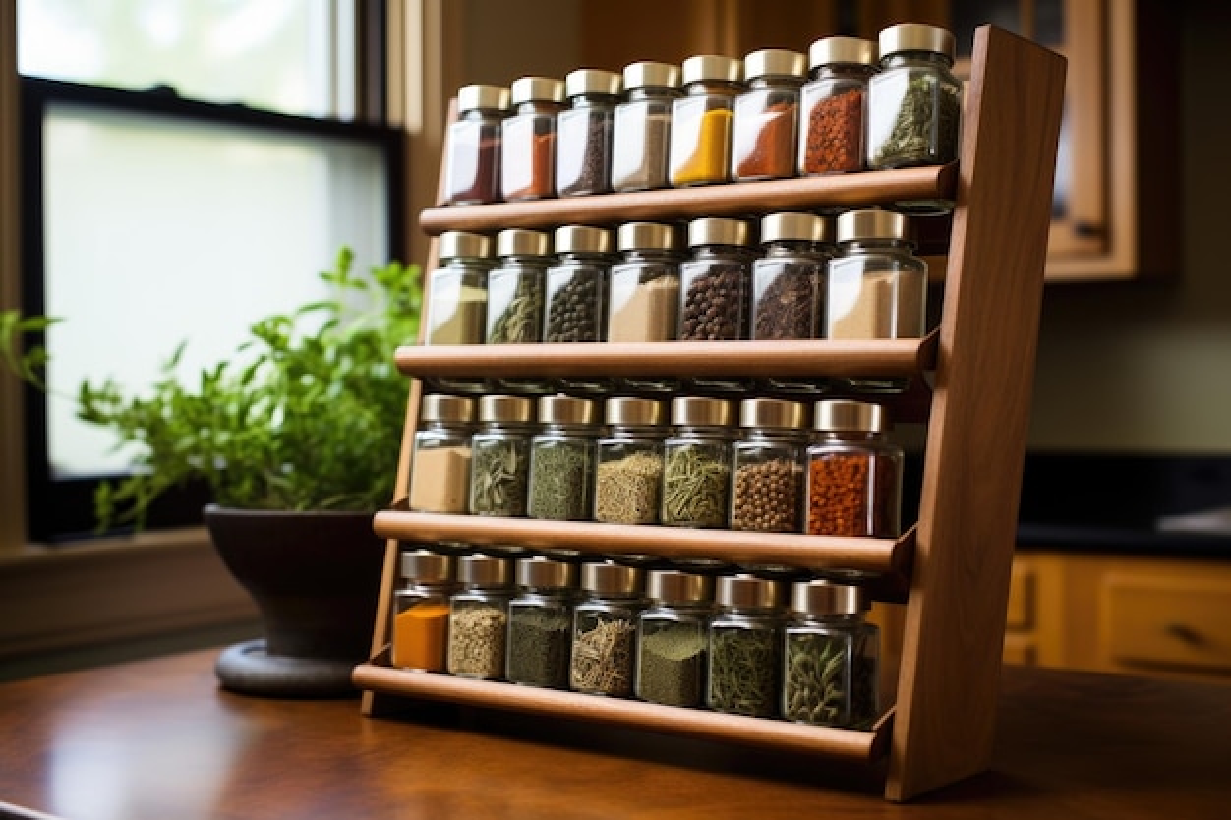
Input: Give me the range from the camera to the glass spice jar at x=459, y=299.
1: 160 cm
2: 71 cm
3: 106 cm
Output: 1
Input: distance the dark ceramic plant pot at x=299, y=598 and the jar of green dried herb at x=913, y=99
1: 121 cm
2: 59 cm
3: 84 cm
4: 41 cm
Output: 2
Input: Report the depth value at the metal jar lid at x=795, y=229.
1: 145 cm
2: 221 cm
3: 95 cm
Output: 1
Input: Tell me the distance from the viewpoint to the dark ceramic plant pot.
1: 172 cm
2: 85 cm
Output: 1
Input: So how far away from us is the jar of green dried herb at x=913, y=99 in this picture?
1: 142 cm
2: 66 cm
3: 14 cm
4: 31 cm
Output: 1
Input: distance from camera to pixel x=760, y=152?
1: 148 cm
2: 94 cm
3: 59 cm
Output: 1
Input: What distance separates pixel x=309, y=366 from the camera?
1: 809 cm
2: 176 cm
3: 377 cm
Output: 2
